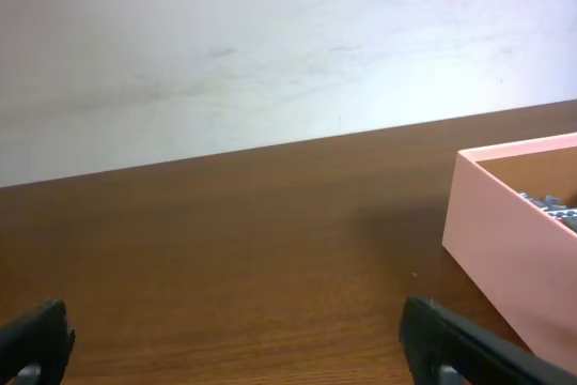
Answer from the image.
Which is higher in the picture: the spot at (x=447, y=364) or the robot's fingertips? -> the robot's fingertips
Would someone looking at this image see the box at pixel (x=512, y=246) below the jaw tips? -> no
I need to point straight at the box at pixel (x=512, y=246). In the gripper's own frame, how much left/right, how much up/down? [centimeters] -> right by 18.7 centimeters, down by 6.4 centimeters
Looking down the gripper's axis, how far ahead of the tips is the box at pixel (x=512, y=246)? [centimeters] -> 12.5 centimeters
